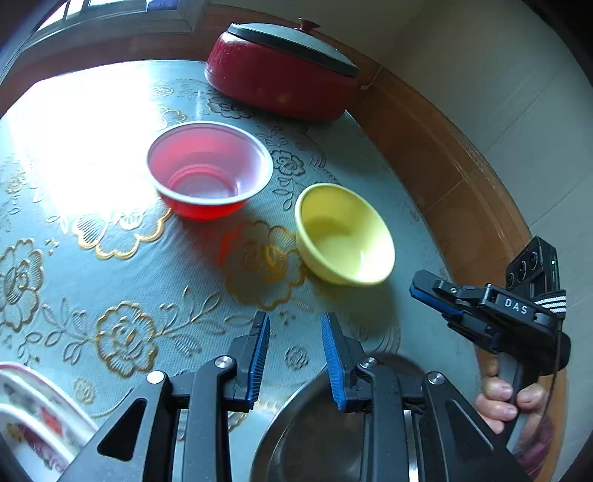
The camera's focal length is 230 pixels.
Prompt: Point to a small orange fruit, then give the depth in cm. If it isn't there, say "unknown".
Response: unknown

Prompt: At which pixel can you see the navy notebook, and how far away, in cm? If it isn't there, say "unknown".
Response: unknown

Prompt: At which pixel can you see a yellow bowl, and how far away, in cm? If it isn't there, say "unknown".
Response: [345, 235], 27 centimetres

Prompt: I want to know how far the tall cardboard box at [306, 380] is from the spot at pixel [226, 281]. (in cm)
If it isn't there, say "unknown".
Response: unknown

Prompt: Give a pixel on the flowered tablecloth, and its distance along the optical axis in cm. If it isn't there, say "unknown".
Response: [111, 278], 14 centimetres

Prompt: Where in the image can you see the red plastic bowl? If it isn't there, say "unknown".
Response: [209, 171]

